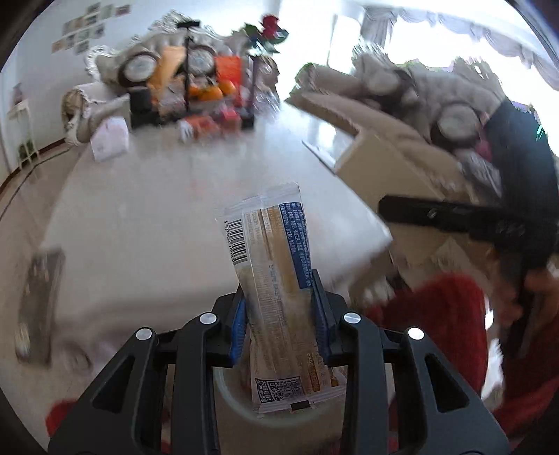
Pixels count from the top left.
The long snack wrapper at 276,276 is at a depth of ten centimetres.
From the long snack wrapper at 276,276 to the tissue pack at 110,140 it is fifty centimetres.
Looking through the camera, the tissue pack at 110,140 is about thirty-four centimetres away.
